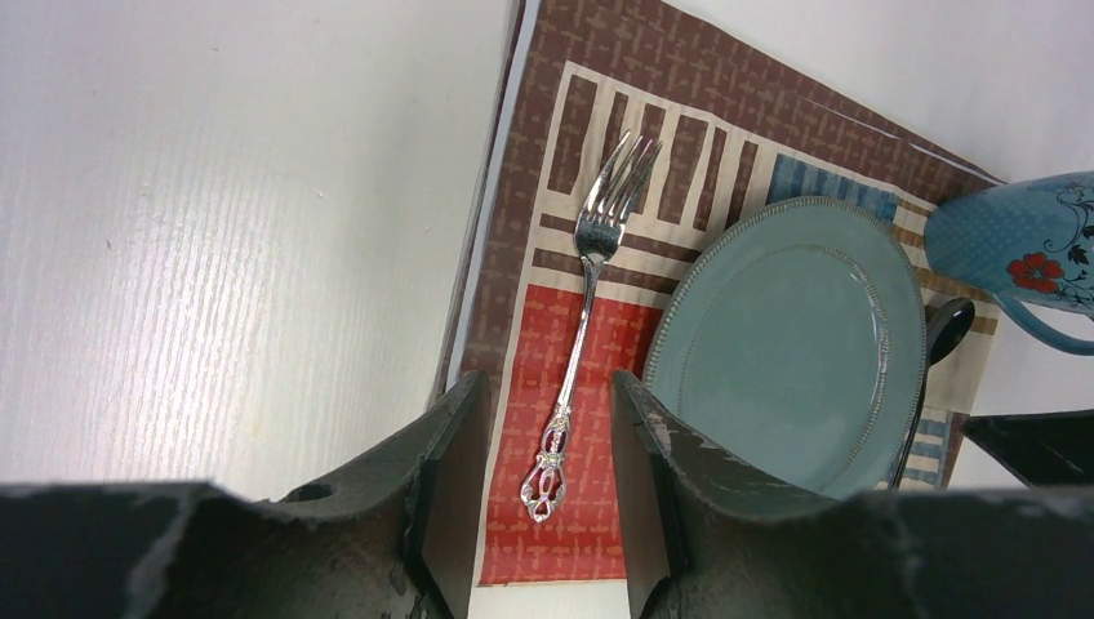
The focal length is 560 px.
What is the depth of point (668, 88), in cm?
28.7
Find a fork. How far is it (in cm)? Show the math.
Pixel: (621, 181)
Edge pixels: (528, 511), (628, 149)
Size in the image = √((628 − 528)² + (511 − 149)²) = 376 px
Real size ≈ 19.1 cm
Depth = focal length × real size ÷ size in the image = 560 × 19.1 ÷ 376 = 28.4 cm
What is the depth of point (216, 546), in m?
0.035
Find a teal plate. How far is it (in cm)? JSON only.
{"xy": [785, 364], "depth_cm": 34.3}
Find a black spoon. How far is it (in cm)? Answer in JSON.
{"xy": [951, 321], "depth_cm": 38.9}
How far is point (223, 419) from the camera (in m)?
0.234
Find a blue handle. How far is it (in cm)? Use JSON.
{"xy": [1027, 321], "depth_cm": 37.5}
